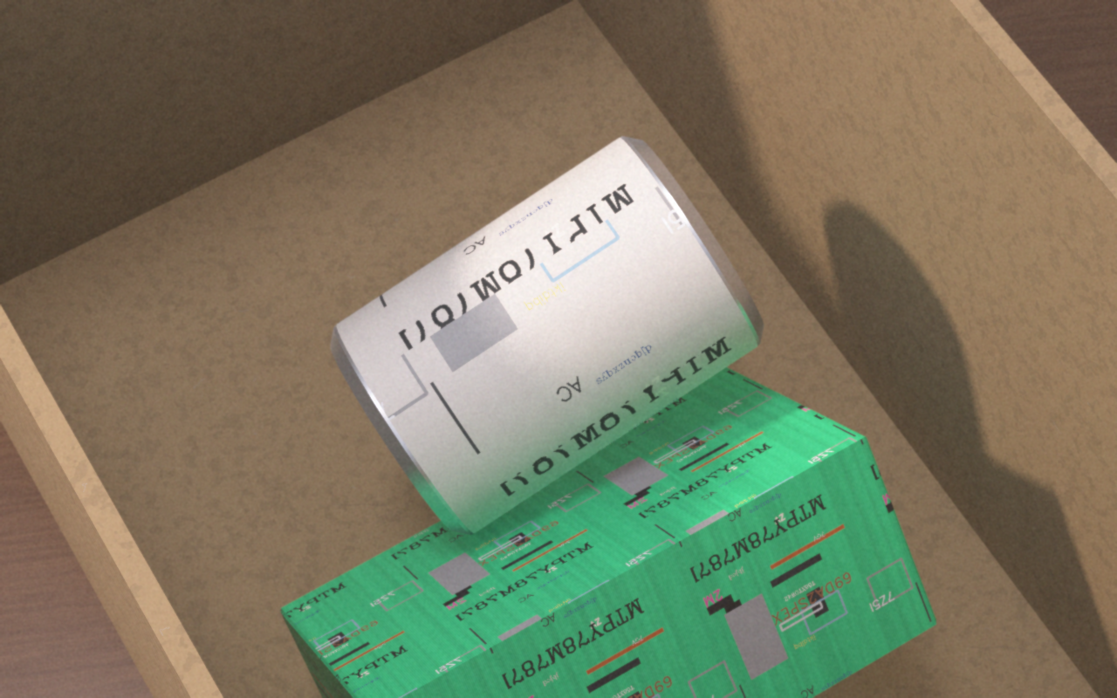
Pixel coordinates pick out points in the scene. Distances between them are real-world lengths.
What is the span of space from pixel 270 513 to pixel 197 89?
0.471ft

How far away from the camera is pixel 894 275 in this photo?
0.759 metres

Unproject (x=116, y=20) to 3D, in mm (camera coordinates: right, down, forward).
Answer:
(-138, -103, 772)

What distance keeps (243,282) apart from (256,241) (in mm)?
17

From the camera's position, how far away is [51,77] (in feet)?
2.548

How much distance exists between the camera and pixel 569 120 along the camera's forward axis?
0.880 m

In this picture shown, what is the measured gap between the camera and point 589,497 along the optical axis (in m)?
0.729

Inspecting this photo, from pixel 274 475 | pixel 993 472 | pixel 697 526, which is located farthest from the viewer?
pixel 274 475

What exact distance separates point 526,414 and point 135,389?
0.188 metres

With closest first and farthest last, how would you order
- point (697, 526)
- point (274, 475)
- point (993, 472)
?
point (697, 526)
point (993, 472)
point (274, 475)

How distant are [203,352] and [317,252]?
0.054 meters

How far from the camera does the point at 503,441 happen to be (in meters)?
0.700

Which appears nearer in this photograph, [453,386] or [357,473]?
[453,386]

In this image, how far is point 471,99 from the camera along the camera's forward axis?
2.904ft

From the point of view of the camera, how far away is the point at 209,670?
78.3cm

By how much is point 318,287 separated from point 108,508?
285mm

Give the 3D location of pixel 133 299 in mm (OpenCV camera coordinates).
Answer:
(-146, -17, 847)

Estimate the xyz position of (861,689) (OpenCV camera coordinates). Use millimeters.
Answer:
(95, 107, 777)

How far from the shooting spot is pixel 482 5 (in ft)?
2.872

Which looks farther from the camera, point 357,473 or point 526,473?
point 357,473

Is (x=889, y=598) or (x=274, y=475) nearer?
(x=889, y=598)

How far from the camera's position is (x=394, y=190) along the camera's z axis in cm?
86.7

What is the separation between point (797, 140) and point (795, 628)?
0.165m
